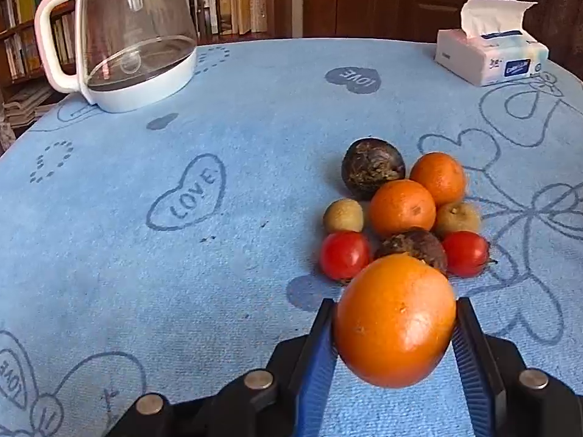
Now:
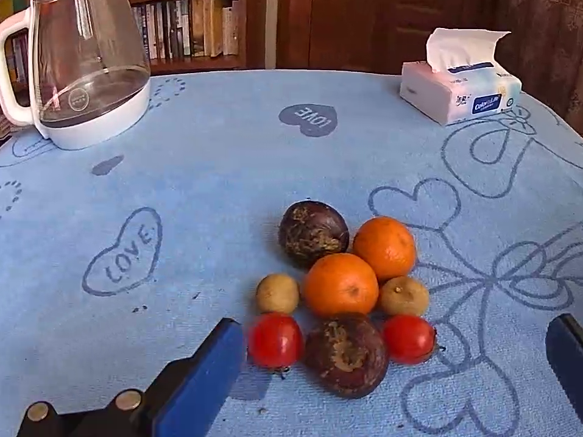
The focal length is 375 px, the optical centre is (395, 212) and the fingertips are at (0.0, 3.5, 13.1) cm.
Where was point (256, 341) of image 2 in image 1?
[328, 255]
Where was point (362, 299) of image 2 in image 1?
[423, 217]
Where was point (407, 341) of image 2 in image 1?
[465, 254]
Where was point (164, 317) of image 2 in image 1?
[233, 244]
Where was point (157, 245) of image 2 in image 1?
[221, 185]
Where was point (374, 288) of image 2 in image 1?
[433, 210]
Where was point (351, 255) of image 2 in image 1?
[411, 181]
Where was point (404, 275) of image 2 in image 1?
[458, 200]
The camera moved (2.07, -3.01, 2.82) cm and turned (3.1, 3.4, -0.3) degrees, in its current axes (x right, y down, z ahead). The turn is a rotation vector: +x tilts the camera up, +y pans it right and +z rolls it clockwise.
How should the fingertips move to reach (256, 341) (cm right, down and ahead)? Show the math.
In image 1: (328, 255)
Lens distortion: too large to triangulate
Depth by eye ≈ 16.5 cm
Right of the camera ≈ -6.7 cm
Down from the camera ≈ 6.2 cm
From the fingertips = (right, down, depth) - fingertips = (-6.7, 6.2, 16.5) - (0.0, 3.5, 13.1) = (-6.7, 2.7, 3.4) cm
Between the fingers? no
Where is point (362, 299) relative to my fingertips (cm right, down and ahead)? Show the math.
In image 1: (423, 217)
Lens distortion: small
Without the rotation = (423, 217) rotated by (-3.1, -3.4, 0.3) degrees = (401, 237)
Shift in y = 237 - 299 = -62 px
Pixels from centre = 237 - 212 = 25 px
Depth = (focal length * move down - pixels from centre * move ahead) / shift = (375 * (-3.01) - 25 * 2.82) / (-62) = (-1128.75 - 70.5) / (-62) = -1199.25 / (-62) = 19.3 cm
Right of the camera = (x - centre x) * depth / focal length = (362 - 395) * 19.3 / 375 = -1.7 cm
Down from the camera = (y - centre y) * depth / focal length = (299 - 212) * 19.3 / 375 = 4.5 cm
From the fingertips = (right, down, depth) - fingertips = (-1.7, 4.5, 19.3) - (0.0, 3.5, 13.1) = (-1.7, 1.0, 6.2) cm
Between the fingers? no
